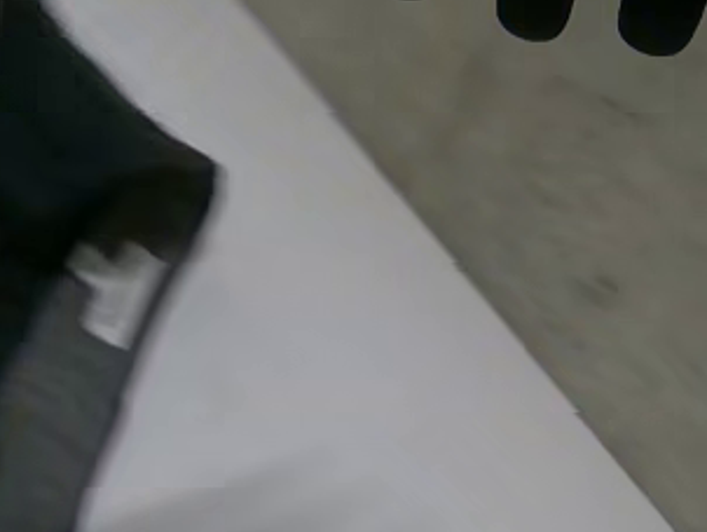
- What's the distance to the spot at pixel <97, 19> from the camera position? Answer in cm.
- I'd estimate 60.2 cm.
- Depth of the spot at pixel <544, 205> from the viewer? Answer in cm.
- Its depth is about 68.9 cm.
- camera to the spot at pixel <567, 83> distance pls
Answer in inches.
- 26.6 in from the camera.
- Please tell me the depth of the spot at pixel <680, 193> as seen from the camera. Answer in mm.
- 634 mm, roughly.
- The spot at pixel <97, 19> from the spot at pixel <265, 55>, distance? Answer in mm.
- approx 193 mm
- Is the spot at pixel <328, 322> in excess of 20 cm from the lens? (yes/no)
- Yes
